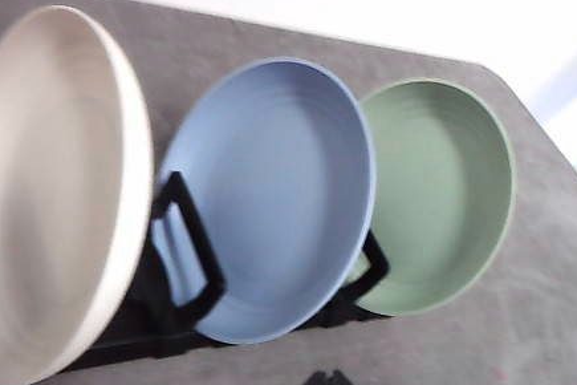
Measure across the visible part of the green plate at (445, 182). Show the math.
Real size ≈ 18.3 cm
Opposite edges: (434, 305), (439, 81)
Apparent size = sqrt((439 - 434)^2 + (305 - 81)^2) = 224 px
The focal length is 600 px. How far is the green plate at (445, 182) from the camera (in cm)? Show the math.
Depth = focal length * real size / apparent size = 600 * 18.3 / 224 = 49.0 cm
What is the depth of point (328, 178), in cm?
40.7
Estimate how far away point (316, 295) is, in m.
0.37
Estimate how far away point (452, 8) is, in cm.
89.9
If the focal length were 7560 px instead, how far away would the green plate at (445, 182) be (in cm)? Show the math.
Depth = focal length * real size / apparent size = 7560 * 18.3 / 224 = 617.6 cm
